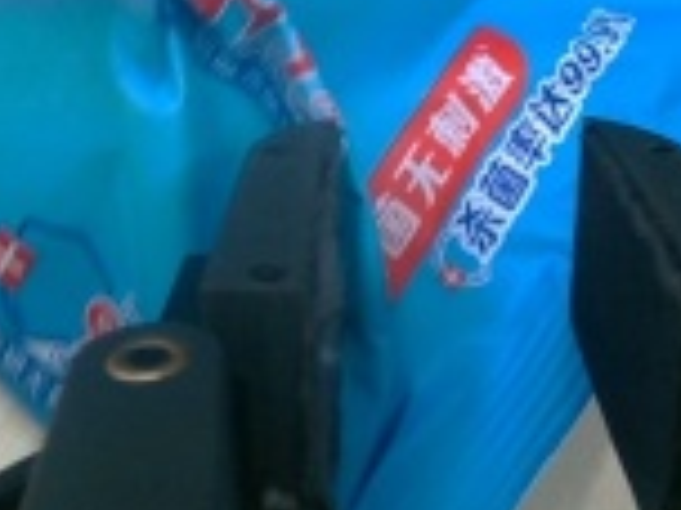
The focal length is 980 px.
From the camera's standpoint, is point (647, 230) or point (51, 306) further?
point (51, 306)

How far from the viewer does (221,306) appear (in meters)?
0.07

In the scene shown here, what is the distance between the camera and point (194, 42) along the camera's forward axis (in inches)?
4.68

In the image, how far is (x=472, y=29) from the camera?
123mm

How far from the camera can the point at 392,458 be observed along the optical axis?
0.10m

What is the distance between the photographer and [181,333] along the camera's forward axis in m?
0.07

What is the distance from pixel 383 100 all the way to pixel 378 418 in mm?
39

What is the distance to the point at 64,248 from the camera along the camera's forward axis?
12.0 cm

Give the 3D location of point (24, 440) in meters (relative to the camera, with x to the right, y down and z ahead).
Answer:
(-0.042, 0.025, 0.135)

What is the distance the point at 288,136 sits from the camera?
0.333ft

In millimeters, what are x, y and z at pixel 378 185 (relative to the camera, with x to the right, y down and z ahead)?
(5, -8, 116)

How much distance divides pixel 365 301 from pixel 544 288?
0.02 metres

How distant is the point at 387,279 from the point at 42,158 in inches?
1.75

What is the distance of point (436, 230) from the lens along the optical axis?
0.372ft

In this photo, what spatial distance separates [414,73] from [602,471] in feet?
0.24

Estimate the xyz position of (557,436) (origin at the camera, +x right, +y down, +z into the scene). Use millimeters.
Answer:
(23, 19, 106)

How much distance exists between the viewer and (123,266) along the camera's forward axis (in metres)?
0.12

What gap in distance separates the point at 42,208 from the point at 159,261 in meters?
0.02

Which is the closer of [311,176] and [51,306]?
[311,176]

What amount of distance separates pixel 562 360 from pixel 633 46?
1.85 inches
